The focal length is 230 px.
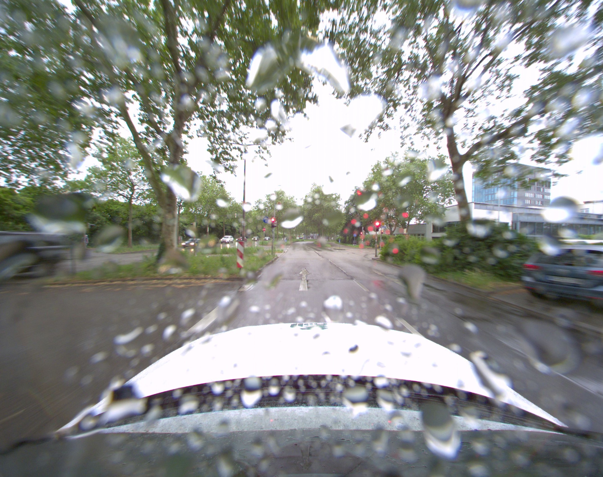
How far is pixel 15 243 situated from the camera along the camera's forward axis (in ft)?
28.8

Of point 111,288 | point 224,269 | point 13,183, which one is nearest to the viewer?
point 111,288

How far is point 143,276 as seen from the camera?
8542mm

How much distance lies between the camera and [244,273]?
863cm

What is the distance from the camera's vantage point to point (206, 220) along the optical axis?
5047cm

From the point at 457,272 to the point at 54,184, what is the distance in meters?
28.0

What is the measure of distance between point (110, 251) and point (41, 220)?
10284 millimetres

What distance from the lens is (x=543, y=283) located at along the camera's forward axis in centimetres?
546

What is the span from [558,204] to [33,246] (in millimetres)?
111574

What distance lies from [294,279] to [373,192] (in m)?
38.2

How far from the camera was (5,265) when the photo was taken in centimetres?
833

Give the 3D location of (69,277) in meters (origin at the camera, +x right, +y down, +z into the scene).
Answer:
(-8.79, 1.49, 8.39)

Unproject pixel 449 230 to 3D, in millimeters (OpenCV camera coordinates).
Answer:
(6780, -285, 10642)

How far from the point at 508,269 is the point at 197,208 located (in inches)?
1752

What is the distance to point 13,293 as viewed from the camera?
259 inches

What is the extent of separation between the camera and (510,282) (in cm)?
774

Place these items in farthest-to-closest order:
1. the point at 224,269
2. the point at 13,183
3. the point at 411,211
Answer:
the point at 411,211
the point at 13,183
the point at 224,269

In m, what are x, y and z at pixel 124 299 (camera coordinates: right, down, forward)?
(-4.64, 1.58, 5.77)

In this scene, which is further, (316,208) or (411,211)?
(316,208)

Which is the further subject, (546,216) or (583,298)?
(546,216)

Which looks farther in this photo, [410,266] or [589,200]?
[589,200]

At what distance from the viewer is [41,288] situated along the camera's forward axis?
7215 millimetres

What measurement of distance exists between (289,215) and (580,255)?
156ft
